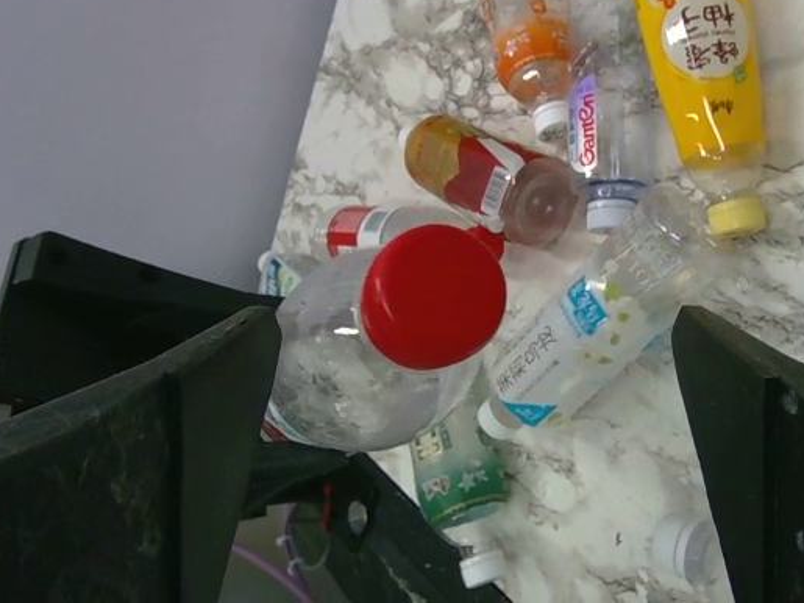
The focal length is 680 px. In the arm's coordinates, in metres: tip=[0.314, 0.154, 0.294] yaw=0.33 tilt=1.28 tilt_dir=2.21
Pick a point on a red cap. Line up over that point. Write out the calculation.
Red cap: pixel (436, 283)
Where the gripper would land: (471, 316)
Gap right in the image ~ -0.006 m
Gap up in the image ~ 0.007 m
Image right, in the arm's axes = (cos(yaw), sin(yaw)) = (cos(0.33), sin(0.33)) = (0.946, 0.324)
Image up, in the arm's axes = (-sin(yaw), cos(yaw)) = (-0.324, 0.946)
Move = gap right * image right + gap up * image up = -0.006 * (0.946, 0.324) + 0.007 * (-0.324, 0.946) = (-0.008, 0.005) m
New position = tip + move = (0.314, 0.154) + (-0.008, 0.005) = (0.306, 0.159) m
Length of the move = sqrt((-0.008)**2 + 0.005**2) = 0.009 m
Lined up before the move (within 0.02 m)? 0.009 < 0.02, so yes
